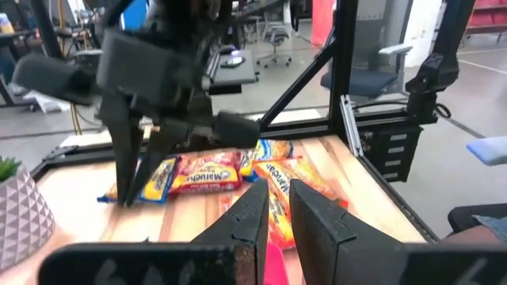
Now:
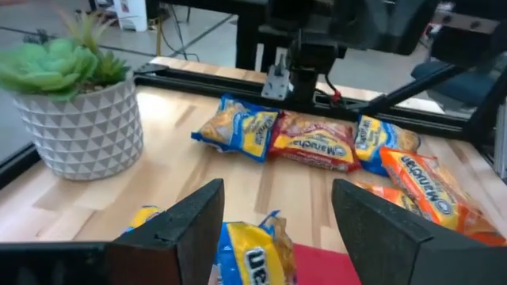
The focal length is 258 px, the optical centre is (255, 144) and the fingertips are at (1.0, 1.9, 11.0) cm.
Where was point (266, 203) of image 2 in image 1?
[167, 235]
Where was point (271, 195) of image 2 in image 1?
[171, 228]
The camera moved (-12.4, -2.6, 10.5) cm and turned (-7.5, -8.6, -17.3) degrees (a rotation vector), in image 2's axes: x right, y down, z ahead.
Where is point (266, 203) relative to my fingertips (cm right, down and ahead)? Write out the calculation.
Match in image 1: (167, 235)
Lens distortion: small
Without the rotation = (167, 235) rotated by (7.5, 8.6, 17.3) degrees = (194, 174)
Parallax in x = 194 - 266 = -72 px
Pixels from centre = 194 - 255 = -61 px
Depth = (focal length * move right - pixels from centre * move ahead) / parallax = (258 * (-12.4) - (-61) * 10.5) / (-72) = (-3199.2 - (-640.5)) / (-72) = -2558.7 / (-72) = 35.5 cm
Right of the camera = (x - centre x) * depth / focal length = (266 - 255) * 35.5 / 258 = 1.5 cm
Down from the camera = (y - centre y) * depth / focal length = (203 - 144) * 35.5 / 258 = 8.1 cm
Offset = (right, down, depth) - fingertips = (1.5, 8.1, 35.5) - (1.0, 1.9, 11.0) = (0.5, 6.2, 24.5) cm
Between the fingers? no
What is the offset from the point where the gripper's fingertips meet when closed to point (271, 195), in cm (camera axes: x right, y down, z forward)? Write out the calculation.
Match in image 1: (171, 228)
Lens distortion: small
Without the rotation = (171, 228) rotated by (7.5, 8.6, 17.3) degrees = (199, 169)
Parallax in x = 199 - 271 = -72 px
Pixels from centre = 199 - 255 = -56 px
Depth = (focal length * move right - pixels from centre * move ahead) / parallax = (258 * (-12.4) - (-56) * 10.5) / (-72) = (-3199.2 - (-588)) / (-72) = -2611.2 / (-72) = 36.3 cm
Right of the camera = (x - centre x) * depth / focal length = (271 - 255) * 36.3 / 258 = 2.3 cm
Down from the camera = (y - centre y) * depth / focal length = (195 - 144) * 36.3 / 258 = 7.2 cm
Offset = (right, down, depth) - fingertips = (2.3, 7.2, 36.3) - (1.0, 1.9, 11.0) = (1.3, 5.3, 25.3) cm
Between the fingers? no
